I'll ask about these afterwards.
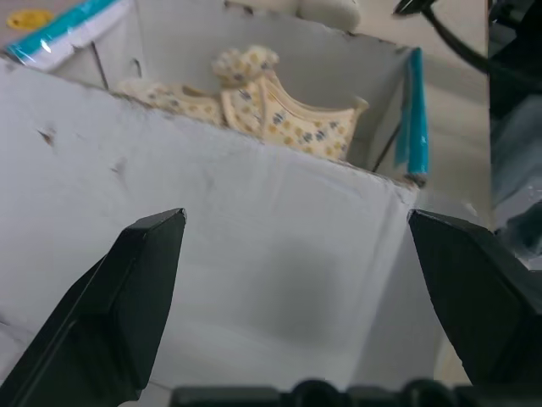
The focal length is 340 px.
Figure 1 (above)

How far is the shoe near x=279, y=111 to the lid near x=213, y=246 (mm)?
98

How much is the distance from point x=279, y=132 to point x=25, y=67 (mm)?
120

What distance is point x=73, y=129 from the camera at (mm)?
132

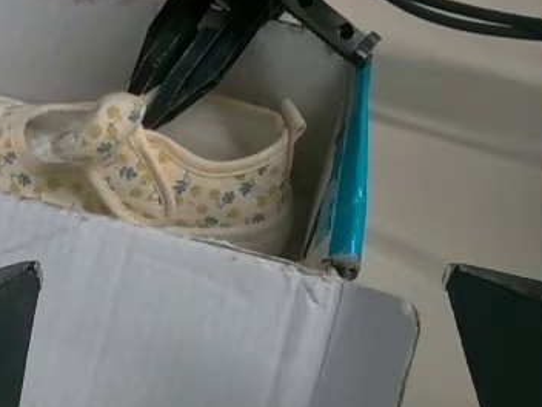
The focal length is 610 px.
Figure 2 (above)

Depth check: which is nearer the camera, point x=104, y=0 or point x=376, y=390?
point x=376, y=390

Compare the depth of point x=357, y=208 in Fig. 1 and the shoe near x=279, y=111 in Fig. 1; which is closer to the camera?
point x=357, y=208 in Fig. 1

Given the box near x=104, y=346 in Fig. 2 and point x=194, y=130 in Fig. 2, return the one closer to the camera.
box near x=104, y=346 in Fig. 2

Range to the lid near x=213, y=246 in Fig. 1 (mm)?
129

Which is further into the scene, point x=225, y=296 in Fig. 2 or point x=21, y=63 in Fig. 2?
point x=21, y=63 in Fig. 2

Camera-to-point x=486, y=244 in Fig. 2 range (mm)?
320

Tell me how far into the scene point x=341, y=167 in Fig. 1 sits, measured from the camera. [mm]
123

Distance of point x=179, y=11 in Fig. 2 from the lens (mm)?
230

